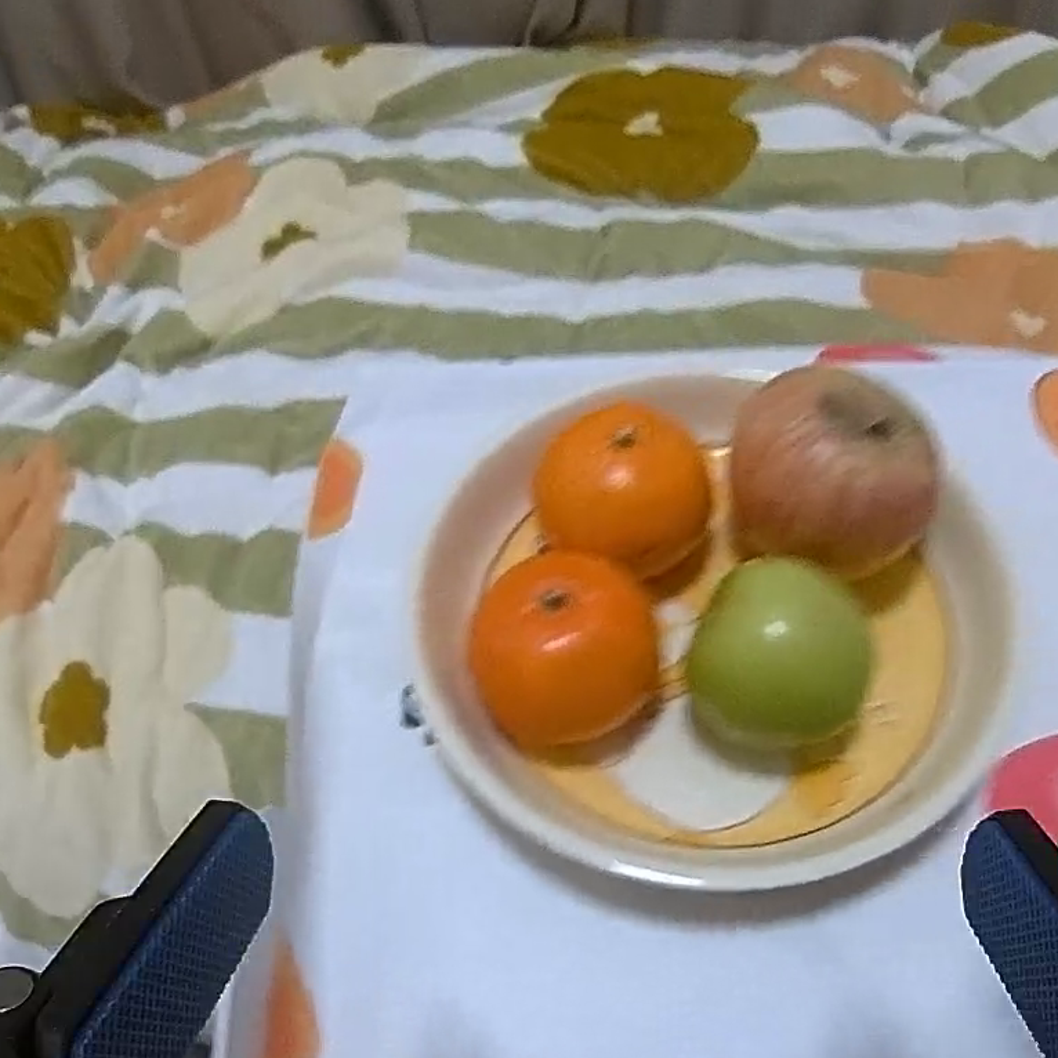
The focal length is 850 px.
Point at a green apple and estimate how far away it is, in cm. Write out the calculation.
Pixel: (782, 640)
Opposite edges: (752, 747), (813, 564)
Size in pixels = √((813 − 752)² + (747 − 564)²) = 193 px
Actual size ≈ 5.4 cm
Distance from the camera = focal length × actual size ÷ size in pixels = 850 × 5.4 ÷ 193 = 23.8 cm
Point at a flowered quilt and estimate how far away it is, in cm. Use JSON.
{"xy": [123, 322], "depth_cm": 72.1}
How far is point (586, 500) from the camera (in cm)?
26.6
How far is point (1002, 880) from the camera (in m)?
0.096
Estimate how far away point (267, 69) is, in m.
1.056
